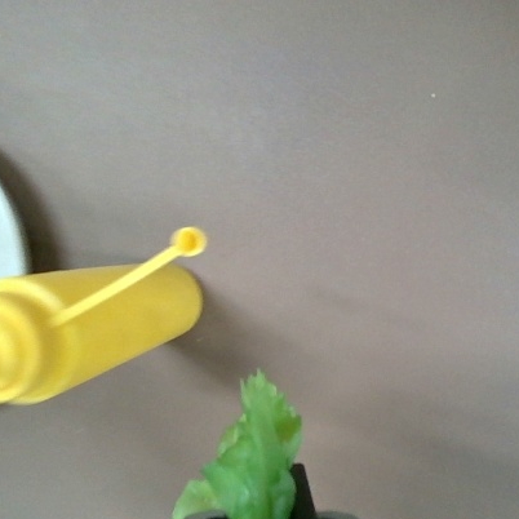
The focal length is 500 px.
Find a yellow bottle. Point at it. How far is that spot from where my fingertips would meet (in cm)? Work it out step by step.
Where the fingertips would meet: at (278, 493), depth ≈ 16.4 cm
Yellow bottle: at (31, 336), depth ≈ 16.3 cm
Forward = object depth − fingertip depth = 16.3 − 16.4 = -0.1 cm
Right of the fingertips ≈ -8.1 cm
Down from the fingertips ≈ -5.2 cm
Distance = √(forward² + right² + down²) = √((-0.1)² + (-8.1)² + (-5.2)²) = 9.6 cm
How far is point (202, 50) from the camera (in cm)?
28.5
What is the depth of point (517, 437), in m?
0.29
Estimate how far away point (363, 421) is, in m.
0.30
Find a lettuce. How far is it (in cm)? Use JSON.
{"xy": [249, 483], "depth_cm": 12.6}
